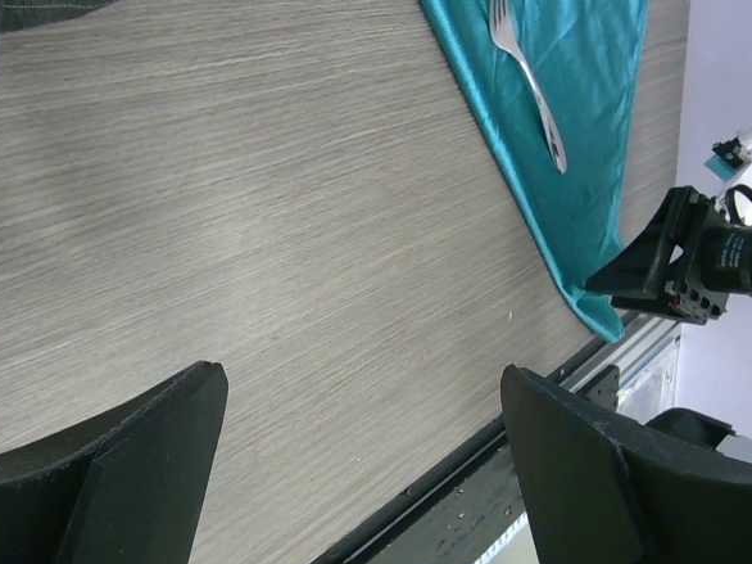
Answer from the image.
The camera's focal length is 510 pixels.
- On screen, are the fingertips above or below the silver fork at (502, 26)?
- The fingertips appear below the silver fork at (502, 26) in the image.
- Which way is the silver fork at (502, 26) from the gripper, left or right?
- Should be right.
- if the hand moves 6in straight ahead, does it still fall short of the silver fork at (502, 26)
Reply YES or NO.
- YES
